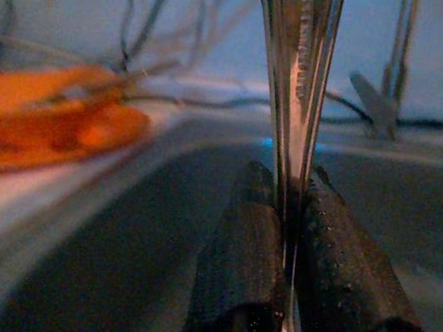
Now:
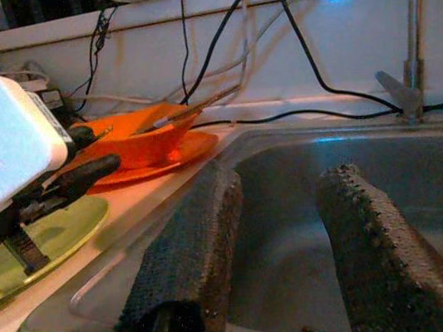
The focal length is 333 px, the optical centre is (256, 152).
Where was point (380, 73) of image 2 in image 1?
[355, 75]
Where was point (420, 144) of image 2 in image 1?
[386, 166]
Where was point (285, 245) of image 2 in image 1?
hidden
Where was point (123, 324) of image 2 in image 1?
on the gripper
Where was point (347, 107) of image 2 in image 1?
hidden
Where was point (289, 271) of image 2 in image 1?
hidden
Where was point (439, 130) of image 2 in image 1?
[410, 153]
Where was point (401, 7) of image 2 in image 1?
out of view
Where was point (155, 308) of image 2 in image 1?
on the gripper
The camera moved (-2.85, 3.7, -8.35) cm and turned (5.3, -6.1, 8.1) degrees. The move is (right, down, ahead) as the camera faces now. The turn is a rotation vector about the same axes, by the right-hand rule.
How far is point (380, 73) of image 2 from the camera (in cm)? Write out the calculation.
In image 1: (355, 75)
Lens distortion: small
Without the rotation = (355, 75) rotated by (-5.3, 6.1, -8.1) degrees = (382, 89)
Parallax in y = 89 - 73 = 16 px
Pixels from centre = 89 - 152 = -63 px
Depth = (focal length * move down - pixels from centre * move ahead) / parallax = (333 * 3.7 - (-63) * (-8.35)) / 16 = (1232.1 - 526.05) / 16 = 706.05 / 16 = 44.1 cm
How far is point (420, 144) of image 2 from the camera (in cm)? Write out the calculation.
In image 1: (386, 166)
Lens distortion: small
Without the rotation = (386, 166) rotated by (-5.3, 6.1, -8.1) degrees = (433, 176)
Parallax in y = 176 - 144 = 32 px
Pixels from centre = 176 - 152 = 24 px
Depth = (focal length * move down - pixels from centre * move ahead) / parallax = (333 * 3.7 - 24 * (-8.35)) / 32 = (1232.1 - (-200.4)) / 32 = 1432.5 / 32 = 44.8 cm
